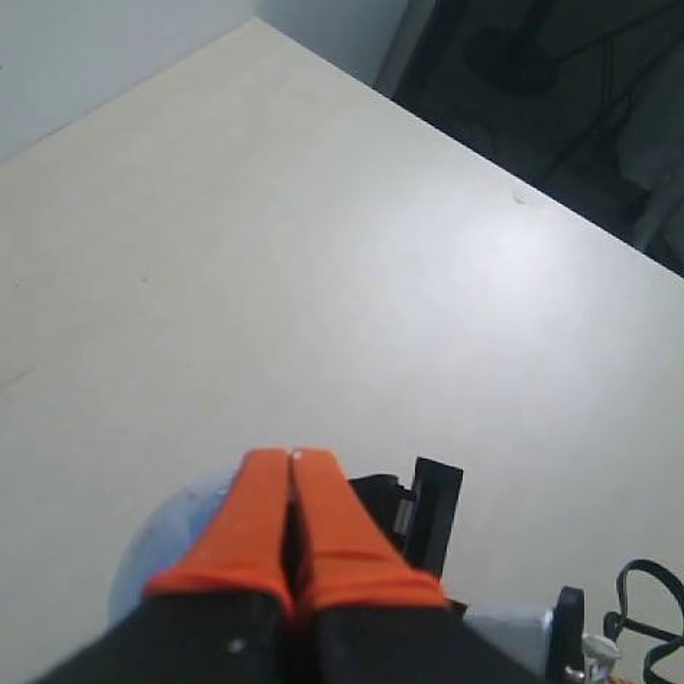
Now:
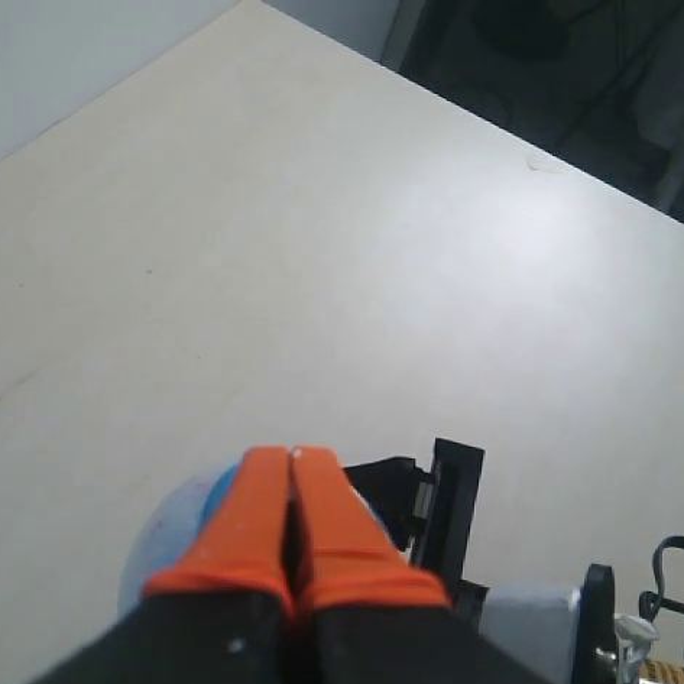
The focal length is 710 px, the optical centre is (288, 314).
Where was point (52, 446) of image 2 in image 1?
[43, 446]
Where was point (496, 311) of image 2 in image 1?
[479, 337]
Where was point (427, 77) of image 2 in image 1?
[418, 105]
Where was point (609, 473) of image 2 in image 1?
[580, 499]
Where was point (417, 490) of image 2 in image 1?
[398, 507]
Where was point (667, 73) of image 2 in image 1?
[650, 115]
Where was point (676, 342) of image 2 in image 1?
[648, 376]
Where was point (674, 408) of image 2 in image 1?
[644, 440]
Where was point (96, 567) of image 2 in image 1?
[81, 567]
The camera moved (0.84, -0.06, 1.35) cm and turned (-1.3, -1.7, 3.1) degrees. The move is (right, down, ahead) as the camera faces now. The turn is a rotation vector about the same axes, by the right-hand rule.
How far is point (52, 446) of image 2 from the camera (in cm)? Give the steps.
In image 1: (43, 446)
Lens distortion: small
With the camera's turn undone = (43, 446) rotated by (1.3, 1.7, -3.1) degrees = (74, 441)
Parallax in x = 74 - 52 = 22 px
Pixels from centre = 74 - 288 = -214 px
Depth = (focal length * move right - pixels from centre * move ahead) / parallax = (710 * 0.84 - (-214) * 1.35) / 22 = (596.4 - (-288.9)) / 22 = 885.3 / 22 = 40.2 cm
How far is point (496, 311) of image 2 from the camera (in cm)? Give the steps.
In image 1: (479, 337)
Lens distortion: small
With the camera's turn undone = (479, 337) rotated by (1.3, 1.7, -3.1) degrees = (502, 310)
Parallax in x = 502 - 496 = 6 px, too small to triangulate
Depth by eye ~ 52.4 cm
